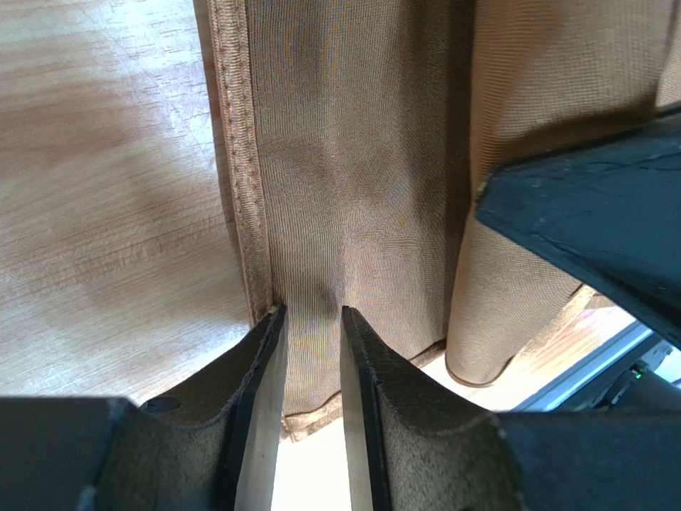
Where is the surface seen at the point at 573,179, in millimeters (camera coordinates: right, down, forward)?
(41, -13, 83)

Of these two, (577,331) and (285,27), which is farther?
(577,331)

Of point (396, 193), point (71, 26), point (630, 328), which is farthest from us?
point (630, 328)

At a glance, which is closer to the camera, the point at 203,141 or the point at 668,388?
the point at 203,141

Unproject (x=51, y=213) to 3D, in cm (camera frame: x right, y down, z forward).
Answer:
(-6.3, -0.9, 9.6)

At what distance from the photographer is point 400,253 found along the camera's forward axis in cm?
17.3

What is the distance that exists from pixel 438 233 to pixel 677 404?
371 mm

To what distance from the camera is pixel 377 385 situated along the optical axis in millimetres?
85

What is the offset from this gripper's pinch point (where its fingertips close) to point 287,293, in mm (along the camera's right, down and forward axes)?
(-8, -8, 0)

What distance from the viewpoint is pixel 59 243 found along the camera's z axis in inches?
3.95

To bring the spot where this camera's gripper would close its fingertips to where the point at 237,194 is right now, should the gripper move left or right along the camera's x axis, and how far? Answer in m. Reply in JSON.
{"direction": "left", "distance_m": 0.018}

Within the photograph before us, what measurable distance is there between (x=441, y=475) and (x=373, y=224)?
0.12m

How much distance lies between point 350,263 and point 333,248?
0.01m

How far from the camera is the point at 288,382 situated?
0.566ft

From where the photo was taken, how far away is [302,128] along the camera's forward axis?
12.3cm

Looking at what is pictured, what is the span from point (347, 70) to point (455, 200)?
0.230 feet

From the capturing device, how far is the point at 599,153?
79 millimetres

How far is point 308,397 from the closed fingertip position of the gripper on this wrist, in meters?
0.05

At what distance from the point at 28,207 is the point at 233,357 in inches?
2.12

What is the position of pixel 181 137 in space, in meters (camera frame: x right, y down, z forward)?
(-0.037, -0.028, 0.105)

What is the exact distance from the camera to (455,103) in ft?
0.49

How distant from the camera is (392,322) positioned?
0.19m

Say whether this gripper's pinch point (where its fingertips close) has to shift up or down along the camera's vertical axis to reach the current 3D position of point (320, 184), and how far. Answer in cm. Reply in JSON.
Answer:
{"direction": "up", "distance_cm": 4.1}

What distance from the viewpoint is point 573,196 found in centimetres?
8.5

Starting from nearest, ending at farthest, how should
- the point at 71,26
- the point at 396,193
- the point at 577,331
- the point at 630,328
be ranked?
the point at 71,26 < the point at 396,193 < the point at 577,331 < the point at 630,328

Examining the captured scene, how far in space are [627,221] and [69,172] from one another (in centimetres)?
10.9

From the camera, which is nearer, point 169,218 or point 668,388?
point 169,218
